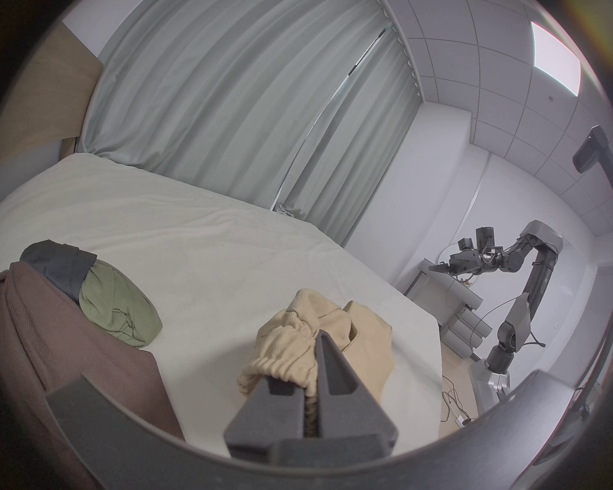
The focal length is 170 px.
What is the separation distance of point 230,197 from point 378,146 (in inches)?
67.34

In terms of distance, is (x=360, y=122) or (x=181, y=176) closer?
(x=181, y=176)

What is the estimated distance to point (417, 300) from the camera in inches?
84.67

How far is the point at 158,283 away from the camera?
23.4 cm

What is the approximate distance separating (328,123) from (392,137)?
3.740ft

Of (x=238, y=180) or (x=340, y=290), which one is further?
(x=238, y=180)

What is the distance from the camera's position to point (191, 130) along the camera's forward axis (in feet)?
2.388

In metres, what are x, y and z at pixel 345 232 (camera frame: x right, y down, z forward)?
(0.522, -0.178, 2.180)

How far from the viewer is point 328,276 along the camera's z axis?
0.678 metres

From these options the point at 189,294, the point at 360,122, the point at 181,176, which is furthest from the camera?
the point at 360,122

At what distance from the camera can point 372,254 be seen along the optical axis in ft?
7.171

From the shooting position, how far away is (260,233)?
73.2 centimetres

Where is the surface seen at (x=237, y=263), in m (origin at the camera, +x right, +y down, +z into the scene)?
(-0.189, 0.049, 0.437)

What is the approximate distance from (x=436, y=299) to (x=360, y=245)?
145.8 cm

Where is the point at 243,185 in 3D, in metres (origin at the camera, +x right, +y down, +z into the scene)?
(-0.458, -0.440, 1.127)

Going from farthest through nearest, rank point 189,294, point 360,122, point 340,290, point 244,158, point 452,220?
point 452,220, point 360,122, point 244,158, point 340,290, point 189,294

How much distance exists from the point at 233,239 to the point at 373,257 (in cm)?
202.5

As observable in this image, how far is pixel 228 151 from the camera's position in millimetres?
923

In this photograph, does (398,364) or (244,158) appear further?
(244,158)

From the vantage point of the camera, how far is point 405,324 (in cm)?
61.2

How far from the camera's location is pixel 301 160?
1278 millimetres

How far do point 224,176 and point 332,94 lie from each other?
108.5 cm

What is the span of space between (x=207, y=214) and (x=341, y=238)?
1.820m
